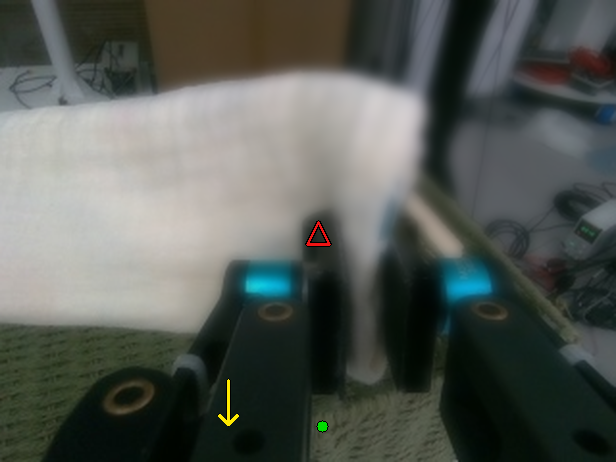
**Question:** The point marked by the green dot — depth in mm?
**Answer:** 176 mm

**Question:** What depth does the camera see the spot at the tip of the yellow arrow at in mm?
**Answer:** 48 mm

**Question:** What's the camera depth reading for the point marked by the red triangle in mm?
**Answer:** 96 mm

